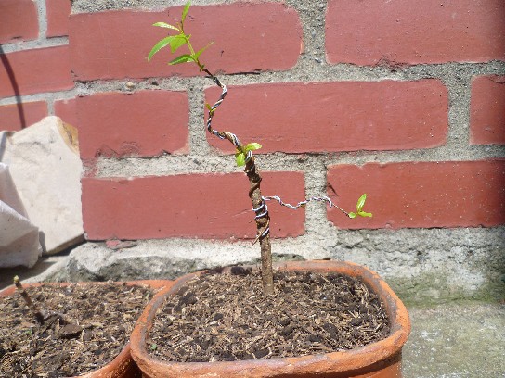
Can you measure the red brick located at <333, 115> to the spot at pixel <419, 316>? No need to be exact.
Around 8 inches, point to point.
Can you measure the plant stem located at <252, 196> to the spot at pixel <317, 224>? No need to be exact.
Around 5 inches, point to point.
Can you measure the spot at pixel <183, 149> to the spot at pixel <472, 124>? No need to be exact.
Around 10 inches, point to point.
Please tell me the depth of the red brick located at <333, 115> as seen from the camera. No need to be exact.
Estimated at 25 inches.
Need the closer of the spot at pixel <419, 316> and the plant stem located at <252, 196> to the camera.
It looks like the plant stem located at <252, 196> is nearer.
